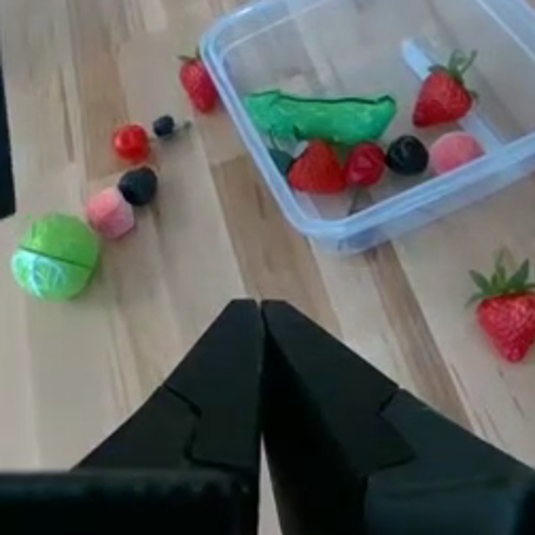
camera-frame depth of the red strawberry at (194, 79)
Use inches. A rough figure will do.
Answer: approx. 18 inches
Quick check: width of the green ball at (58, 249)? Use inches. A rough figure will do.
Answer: approx. 2 inches
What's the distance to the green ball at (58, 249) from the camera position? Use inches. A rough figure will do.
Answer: approx. 16 inches
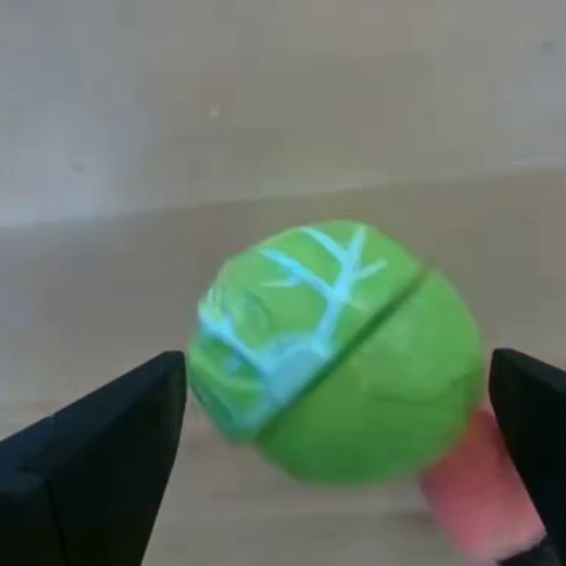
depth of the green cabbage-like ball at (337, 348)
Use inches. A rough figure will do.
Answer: approx. 3 inches
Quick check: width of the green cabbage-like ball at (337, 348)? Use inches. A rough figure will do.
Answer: approx. 2 inches
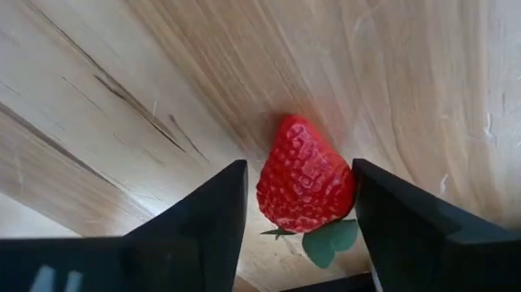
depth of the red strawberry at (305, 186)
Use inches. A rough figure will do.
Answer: approx. 4 inches
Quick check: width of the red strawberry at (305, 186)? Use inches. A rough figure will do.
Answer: approx. 1 inch
